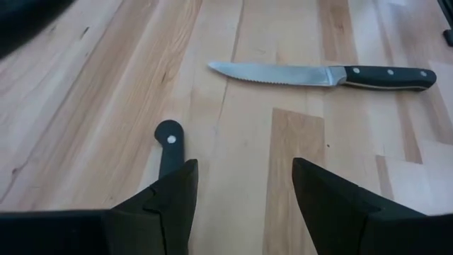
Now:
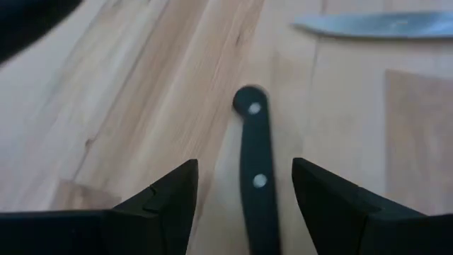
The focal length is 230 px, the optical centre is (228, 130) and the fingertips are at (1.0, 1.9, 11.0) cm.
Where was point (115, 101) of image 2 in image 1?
[44, 132]
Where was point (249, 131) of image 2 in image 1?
[166, 157]
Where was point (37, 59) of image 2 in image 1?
out of view
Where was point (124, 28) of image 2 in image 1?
[56, 60]
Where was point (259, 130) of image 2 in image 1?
[174, 156]
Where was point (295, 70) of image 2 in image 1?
[208, 106]
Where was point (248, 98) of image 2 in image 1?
[167, 129]
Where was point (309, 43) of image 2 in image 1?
[221, 83]
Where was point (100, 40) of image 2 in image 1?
[29, 70]
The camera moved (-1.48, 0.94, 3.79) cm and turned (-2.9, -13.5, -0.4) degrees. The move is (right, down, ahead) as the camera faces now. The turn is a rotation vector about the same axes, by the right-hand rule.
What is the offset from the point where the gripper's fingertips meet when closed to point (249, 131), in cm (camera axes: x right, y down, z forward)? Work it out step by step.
Match in image 1: (166, 157)
Lens distortion: small
With the camera's turn undone = (166, 157) rotated by (2.9, 13.5, 0.4) degrees = (222, 144)
Parallax in x = 222 - 249 = -27 px
Pixels from centre = 222 - 228 = -6 px
Depth = (focal length · move right - pixels from centre · move ahead) / parallax = (230 · (-1.48) - (-6) · 3.79) / (-27) = (-340.4 - (-22.74)) / (-27) = -317.66 / (-27) = 11.8 cm
Right of the camera = (x - centre x) · depth / focal length = (249 - 228) · 11.8 / 230 = 1.1 cm
Down from the camera = (y - centre y) · depth / focal length = (131 - 130) · 11.8 / 230 = 0.1 cm
Offset = (right, down, depth) - fingertips = (1.1, 0.1, 11.8) - (1.0, 1.9, 11.0) = (0.1, -1.8, 0.8) cm
Would closing now pinch that exact spot? maybe
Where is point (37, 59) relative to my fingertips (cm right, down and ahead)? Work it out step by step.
Match in image 1: out of view, so can't triangulate
Depth by eye ≈ 16.7 cm
Right of the camera = (x - centre x) · depth / focal length = (37 - 228) · 16.7 / 230 = -13.9 cm
Down from the camera = (y - centre y) · depth / focal length = (59 - 130) · 16.7 / 230 = -5.2 cm
Offset = (right, down, depth) - fingertips = (-13.9, -5.2, 16.7) - (1.0, 1.9, 11.0) = (-14.9, -7.1, 5.7) cm
Would closing now pinch that exact spot? no
